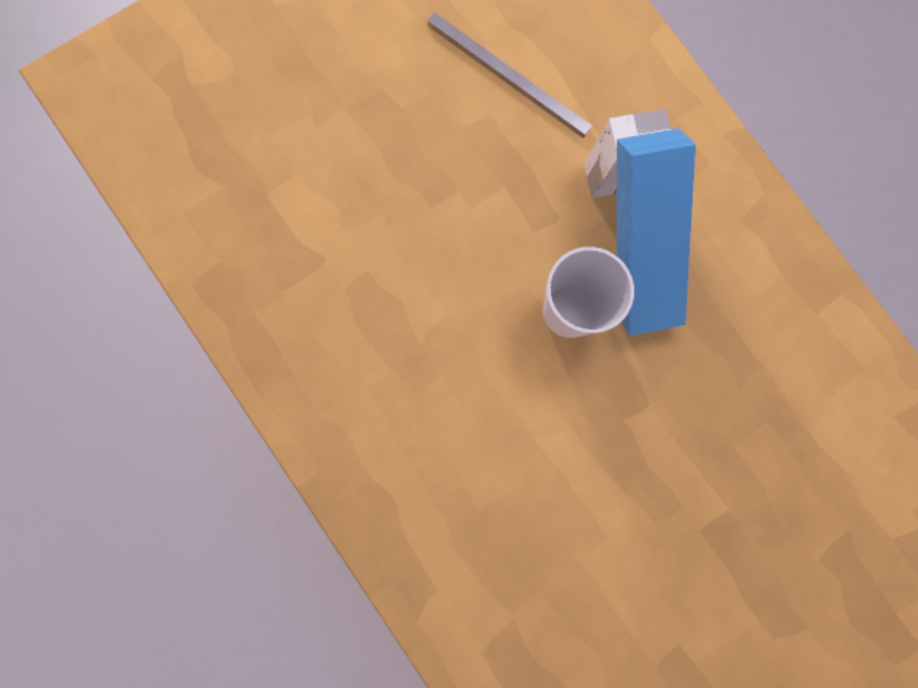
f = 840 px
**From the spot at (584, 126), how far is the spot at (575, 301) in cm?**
18.3 cm.

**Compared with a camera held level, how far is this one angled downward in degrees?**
81°.

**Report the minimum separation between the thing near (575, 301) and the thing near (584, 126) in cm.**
15.4 cm.

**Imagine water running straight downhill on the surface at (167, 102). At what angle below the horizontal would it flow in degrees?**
0°.

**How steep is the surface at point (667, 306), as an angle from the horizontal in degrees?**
43°.

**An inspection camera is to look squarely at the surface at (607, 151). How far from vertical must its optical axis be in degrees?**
90°.

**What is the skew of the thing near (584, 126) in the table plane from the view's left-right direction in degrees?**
37°.

